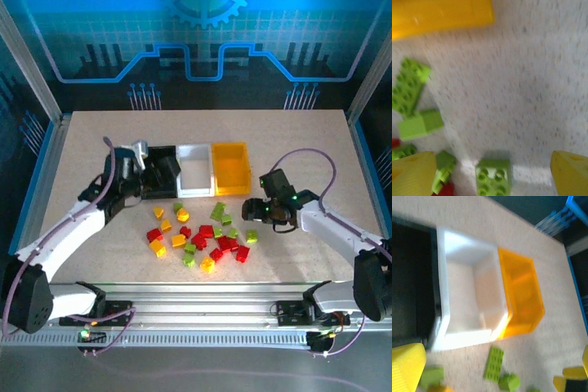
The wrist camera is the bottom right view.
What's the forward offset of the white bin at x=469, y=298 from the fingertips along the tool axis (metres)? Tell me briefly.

0.224 m.

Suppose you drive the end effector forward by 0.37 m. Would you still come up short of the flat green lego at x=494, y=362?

nope

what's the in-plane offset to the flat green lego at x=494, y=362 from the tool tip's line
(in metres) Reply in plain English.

0.018 m to the left and 0.194 m down, then it's aligned.

